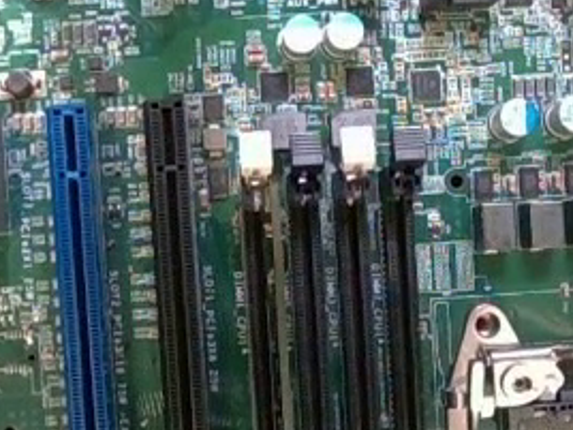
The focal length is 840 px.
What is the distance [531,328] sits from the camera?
193 millimetres

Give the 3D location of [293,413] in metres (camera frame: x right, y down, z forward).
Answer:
(0.002, 0.044, 0.185)

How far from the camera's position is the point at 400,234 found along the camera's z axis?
18.8cm

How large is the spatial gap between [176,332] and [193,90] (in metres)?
0.054

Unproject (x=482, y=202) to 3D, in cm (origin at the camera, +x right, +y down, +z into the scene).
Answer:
(4.4, -0.3, 19.3)

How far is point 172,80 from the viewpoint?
0.622 ft

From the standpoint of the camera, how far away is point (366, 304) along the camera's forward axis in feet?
0.614

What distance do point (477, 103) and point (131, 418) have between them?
0.105 m

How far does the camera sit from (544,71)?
19.6cm

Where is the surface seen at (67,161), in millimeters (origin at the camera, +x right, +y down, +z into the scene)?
(-47, -11, 179)

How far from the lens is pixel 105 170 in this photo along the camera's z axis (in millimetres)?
187

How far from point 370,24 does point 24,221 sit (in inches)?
3.51

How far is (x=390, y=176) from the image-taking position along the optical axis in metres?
0.184

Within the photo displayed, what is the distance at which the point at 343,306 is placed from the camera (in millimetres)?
187

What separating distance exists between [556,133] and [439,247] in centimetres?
3.6

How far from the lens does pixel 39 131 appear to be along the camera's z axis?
0.612 ft

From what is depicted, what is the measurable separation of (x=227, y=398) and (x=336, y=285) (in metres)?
0.035

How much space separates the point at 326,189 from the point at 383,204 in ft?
0.044
